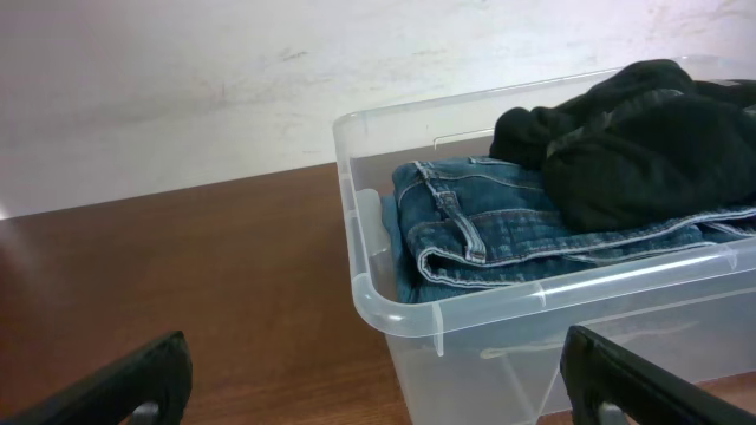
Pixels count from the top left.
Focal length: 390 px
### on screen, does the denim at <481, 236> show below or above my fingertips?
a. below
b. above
b.

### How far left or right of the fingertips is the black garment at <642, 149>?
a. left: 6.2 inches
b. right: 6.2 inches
b.

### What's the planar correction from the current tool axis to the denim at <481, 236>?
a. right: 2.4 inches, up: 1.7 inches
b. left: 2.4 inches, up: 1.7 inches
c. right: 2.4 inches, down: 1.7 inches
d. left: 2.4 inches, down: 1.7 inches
c.

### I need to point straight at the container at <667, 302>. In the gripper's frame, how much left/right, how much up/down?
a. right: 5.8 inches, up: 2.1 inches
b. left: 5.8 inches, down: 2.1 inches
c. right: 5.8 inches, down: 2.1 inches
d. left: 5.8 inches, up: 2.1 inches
c.

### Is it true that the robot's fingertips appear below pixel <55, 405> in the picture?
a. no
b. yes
a.

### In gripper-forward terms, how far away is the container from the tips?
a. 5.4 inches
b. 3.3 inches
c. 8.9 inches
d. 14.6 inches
b.

